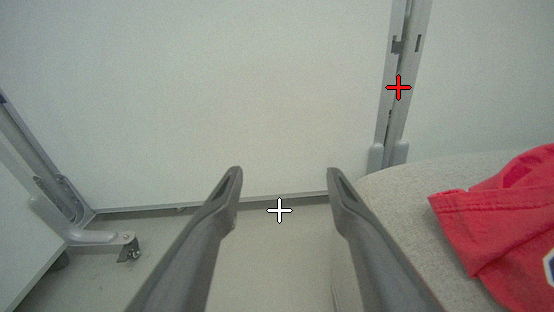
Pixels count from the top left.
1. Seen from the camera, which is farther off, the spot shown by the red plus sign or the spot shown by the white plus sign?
the spot shown by the white plus sign
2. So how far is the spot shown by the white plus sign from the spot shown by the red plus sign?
0.501 m
